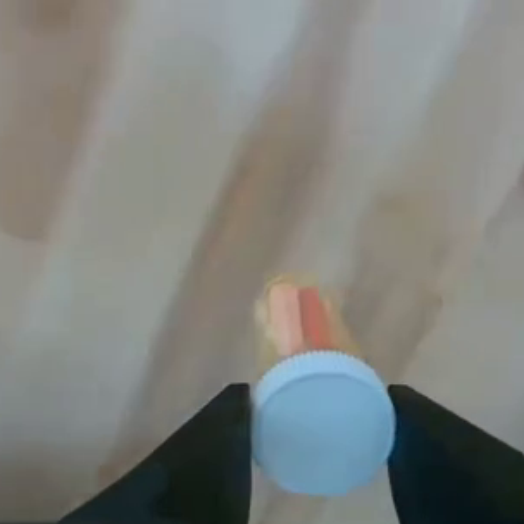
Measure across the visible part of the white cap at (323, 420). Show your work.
Physical size ≈ 2.6 cm
Opposite edges: (323, 352), (323, 493)
Size in the image = 493 − 352 = 141 px
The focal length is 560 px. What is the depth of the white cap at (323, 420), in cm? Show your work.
Distance = focal length × physical size ÷ size in the image = 560 × 2.6 ÷ 141 = 10.3 cm
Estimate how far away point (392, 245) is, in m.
0.190
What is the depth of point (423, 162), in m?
0.181
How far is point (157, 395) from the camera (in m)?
0.199
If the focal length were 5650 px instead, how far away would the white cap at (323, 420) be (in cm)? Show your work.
Distance = focal length × physical size ÷ size in the image = 5650 × 2.6 ÷ 141 = 104.2 cm
